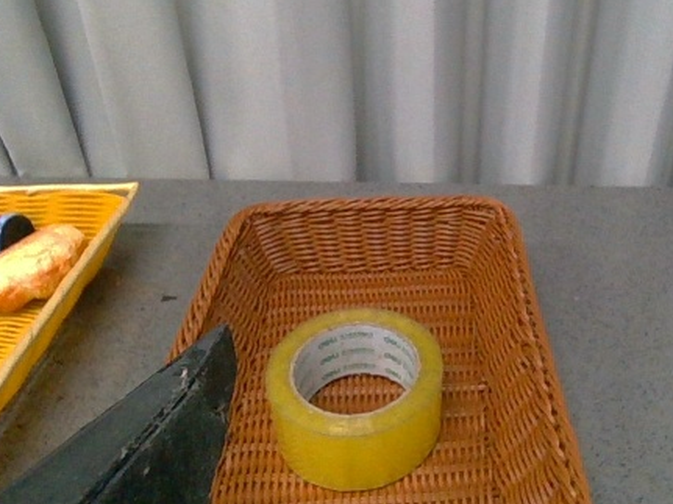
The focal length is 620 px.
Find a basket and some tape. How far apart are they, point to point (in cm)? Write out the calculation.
Basket: pixel (509, 334), depth: about 43.0 cm
Tape: pixel (355, 420), depth: about 34.5 cm
Offset across the image: about 10.1 cm
Depth offset = 43.0 - 34.5 = 8.5 cm
Straight-line distance = sqrt(offset across the image^2 + depth offset^2) = sqrt(10.1^2 + 8.5^2) = 13.2 cm
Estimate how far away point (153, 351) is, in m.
0.477
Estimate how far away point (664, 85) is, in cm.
64.5
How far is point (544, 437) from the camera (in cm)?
34.9
